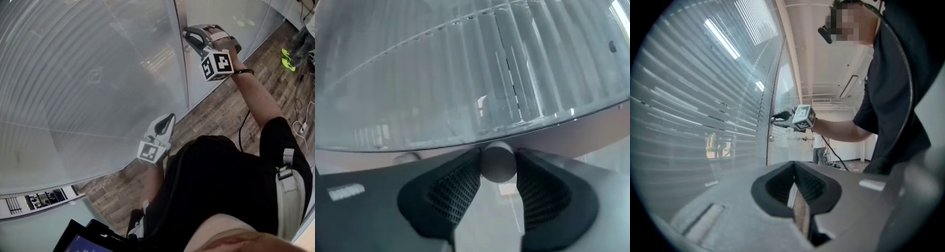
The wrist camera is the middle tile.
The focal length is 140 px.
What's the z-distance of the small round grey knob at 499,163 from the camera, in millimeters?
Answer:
The small round grey knob at 499,163 sits about 113 millimeters away.
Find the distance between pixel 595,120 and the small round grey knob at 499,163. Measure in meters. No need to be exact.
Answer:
Around 0.09 meters, point to point.
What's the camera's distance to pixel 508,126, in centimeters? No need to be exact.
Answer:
That's 13 centimeters.
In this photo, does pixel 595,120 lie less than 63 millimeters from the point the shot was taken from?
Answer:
no
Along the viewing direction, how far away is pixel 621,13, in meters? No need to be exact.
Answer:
Estimated at 0.07 meters.
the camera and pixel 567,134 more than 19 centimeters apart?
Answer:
no
